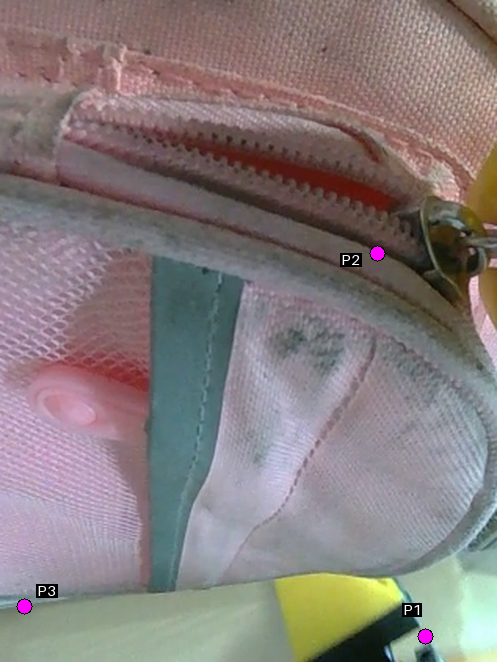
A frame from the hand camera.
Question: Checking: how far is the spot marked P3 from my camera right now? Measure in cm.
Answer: Roughly 65.5 centimeters

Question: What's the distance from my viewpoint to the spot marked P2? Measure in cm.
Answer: Roughly 8.2 centimeters

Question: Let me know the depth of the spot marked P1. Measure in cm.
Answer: Roughly 29.4 centimeters

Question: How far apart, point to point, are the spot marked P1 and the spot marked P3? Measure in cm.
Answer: Roughly 48.8 centimeters

